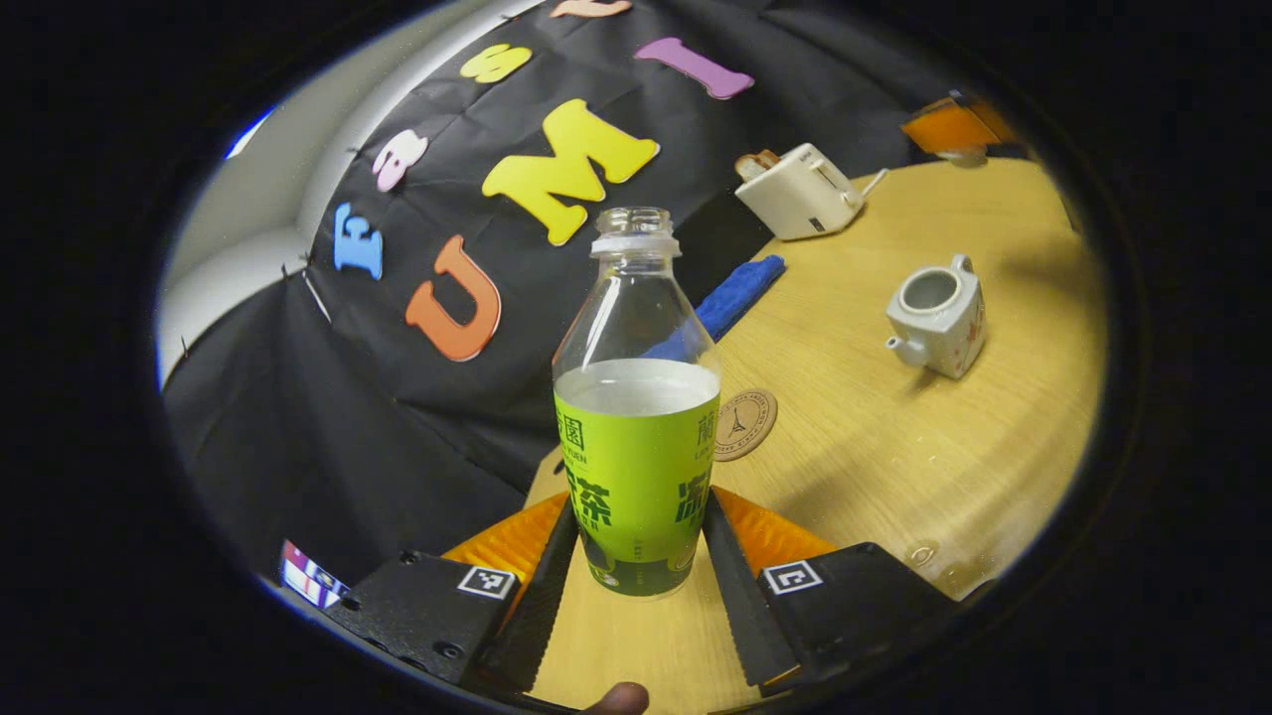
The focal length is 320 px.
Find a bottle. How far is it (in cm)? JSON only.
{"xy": [633, 360], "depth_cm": 9.1}
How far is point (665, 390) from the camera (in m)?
0.092
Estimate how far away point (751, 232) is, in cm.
56.9
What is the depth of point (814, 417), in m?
0.211
